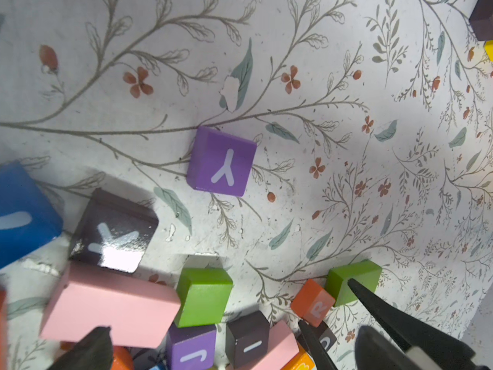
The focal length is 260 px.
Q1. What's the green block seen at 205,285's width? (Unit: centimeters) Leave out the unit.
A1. 3.0

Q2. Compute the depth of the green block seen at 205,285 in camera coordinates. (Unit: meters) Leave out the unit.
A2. 0.149

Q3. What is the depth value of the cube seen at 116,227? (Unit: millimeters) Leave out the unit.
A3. 115

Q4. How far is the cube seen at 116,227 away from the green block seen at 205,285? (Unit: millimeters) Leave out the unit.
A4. 60

